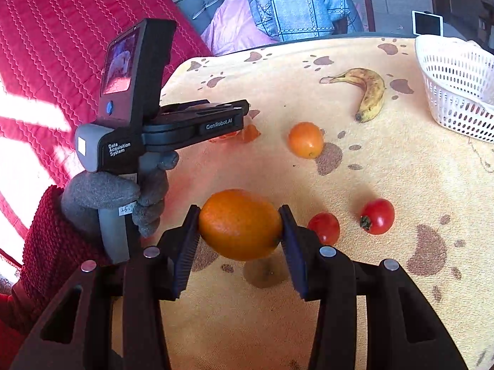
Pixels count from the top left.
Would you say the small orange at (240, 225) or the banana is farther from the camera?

Ranking the small orange at (240, 225) and the banana by depth, the farther comes out as the banana.

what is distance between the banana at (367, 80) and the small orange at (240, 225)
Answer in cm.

The vector from the banana at (367, 80) to the small orange at (240, 225) has a length of 26.7 cm.

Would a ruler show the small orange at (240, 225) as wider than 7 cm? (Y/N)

N

